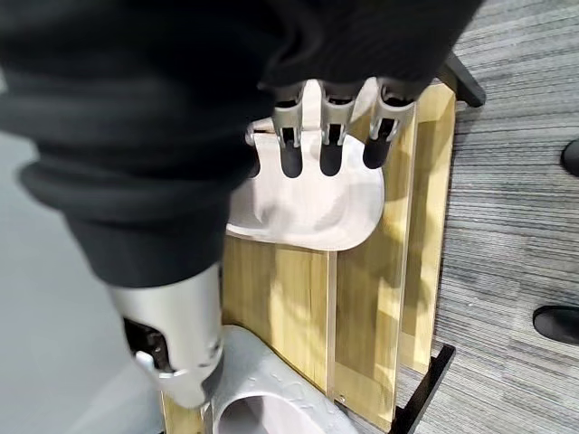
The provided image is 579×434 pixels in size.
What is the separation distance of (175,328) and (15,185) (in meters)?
0.22

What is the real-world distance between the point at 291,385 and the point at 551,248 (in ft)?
1.65

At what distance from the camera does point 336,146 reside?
6.33 inches

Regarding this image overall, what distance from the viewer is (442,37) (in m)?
0.07

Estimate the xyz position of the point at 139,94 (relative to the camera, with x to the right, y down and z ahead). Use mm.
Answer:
(-32, -32, 67)

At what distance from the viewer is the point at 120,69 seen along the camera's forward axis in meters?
0.06

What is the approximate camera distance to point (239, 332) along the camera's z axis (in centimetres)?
34.8

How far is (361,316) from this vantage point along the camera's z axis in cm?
41.7

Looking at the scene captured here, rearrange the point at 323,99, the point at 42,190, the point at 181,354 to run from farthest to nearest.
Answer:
the point at 181,354
the point at 323,99
the point at 42,190

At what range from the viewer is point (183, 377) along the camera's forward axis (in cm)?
17.7

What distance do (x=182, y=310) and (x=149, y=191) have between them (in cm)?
7.4

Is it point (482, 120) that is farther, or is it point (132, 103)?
point (482, 120)

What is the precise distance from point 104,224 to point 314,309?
8.51 inches

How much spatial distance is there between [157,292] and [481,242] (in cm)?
60.5

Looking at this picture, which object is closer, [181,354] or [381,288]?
[181,354]

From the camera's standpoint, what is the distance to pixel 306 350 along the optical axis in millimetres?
284

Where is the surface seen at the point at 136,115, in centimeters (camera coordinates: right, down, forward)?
(-3.5, -2.8, 7.0)

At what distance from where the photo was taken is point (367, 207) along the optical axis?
0.630 feet

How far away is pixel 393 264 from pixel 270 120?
9.95 inches

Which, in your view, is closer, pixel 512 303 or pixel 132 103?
pixel 132 103

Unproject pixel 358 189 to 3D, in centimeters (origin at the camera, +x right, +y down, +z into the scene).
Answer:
(5.5, -2.8, 19.2)

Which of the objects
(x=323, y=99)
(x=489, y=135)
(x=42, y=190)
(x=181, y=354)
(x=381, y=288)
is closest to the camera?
(x=42, y=190)

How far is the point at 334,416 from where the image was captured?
0.26 metres
